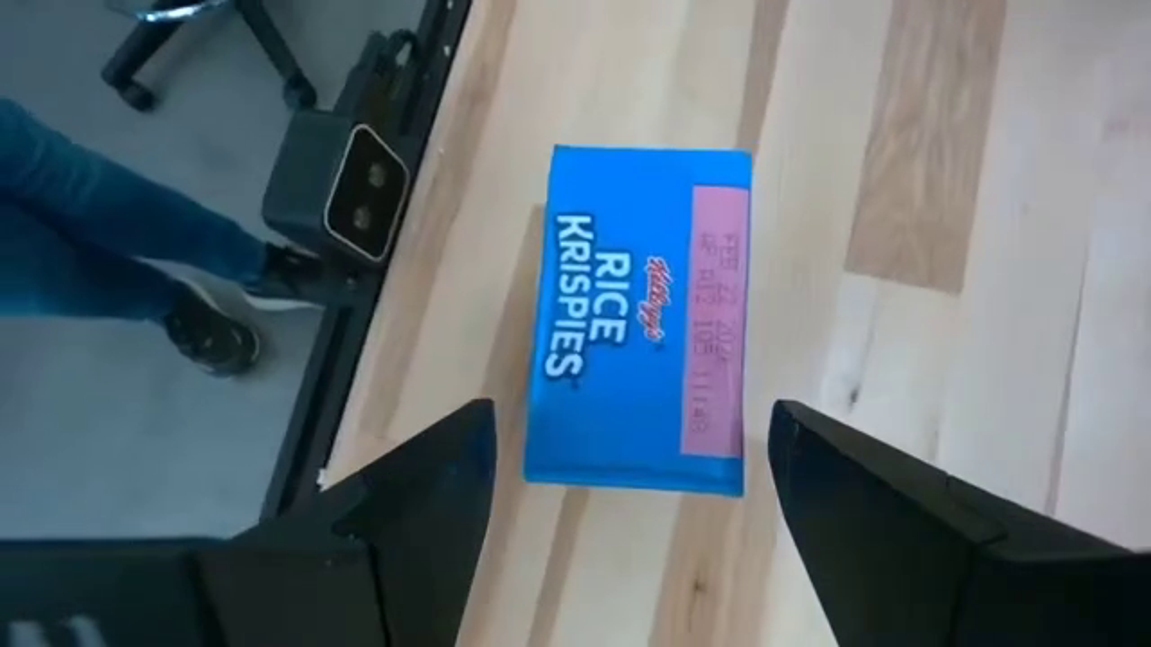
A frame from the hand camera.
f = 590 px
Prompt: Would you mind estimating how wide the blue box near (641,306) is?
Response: 4.2 centimeters.

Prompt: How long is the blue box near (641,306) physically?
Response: 6.9 centimeters.

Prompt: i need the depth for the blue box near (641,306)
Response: 11.8 centimeters.

